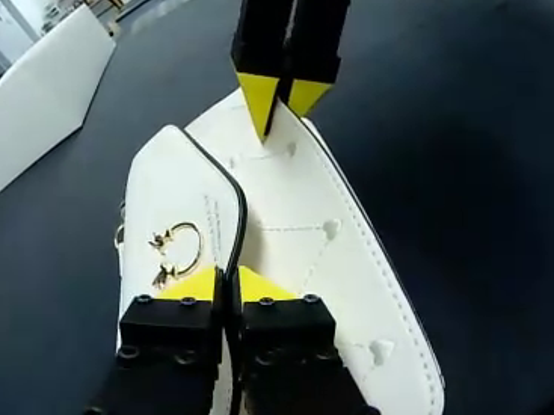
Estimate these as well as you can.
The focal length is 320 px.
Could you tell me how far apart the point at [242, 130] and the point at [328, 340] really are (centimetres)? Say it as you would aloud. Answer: Twelve centimetres.
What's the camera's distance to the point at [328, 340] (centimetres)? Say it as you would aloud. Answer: Eight centimetres.
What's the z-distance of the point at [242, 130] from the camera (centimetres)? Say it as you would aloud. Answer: Seventeen centimetres.
